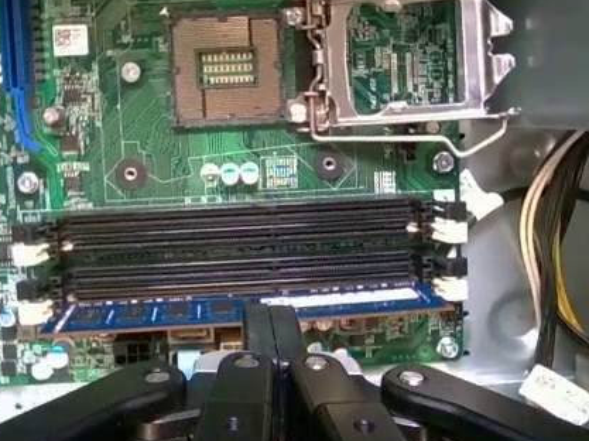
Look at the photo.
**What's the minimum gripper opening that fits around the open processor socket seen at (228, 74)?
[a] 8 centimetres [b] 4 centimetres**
b

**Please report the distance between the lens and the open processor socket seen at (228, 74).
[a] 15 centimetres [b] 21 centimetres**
b

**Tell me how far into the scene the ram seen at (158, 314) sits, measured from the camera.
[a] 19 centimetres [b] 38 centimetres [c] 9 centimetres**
a

